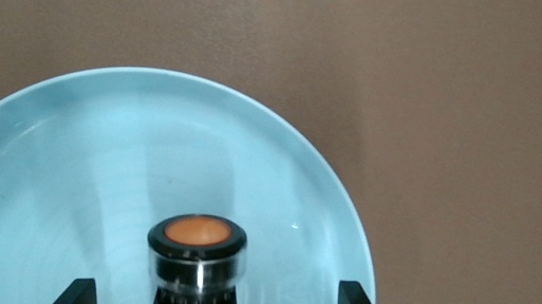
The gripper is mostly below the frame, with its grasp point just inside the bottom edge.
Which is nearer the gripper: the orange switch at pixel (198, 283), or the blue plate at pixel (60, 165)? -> Looks like the orange switch.
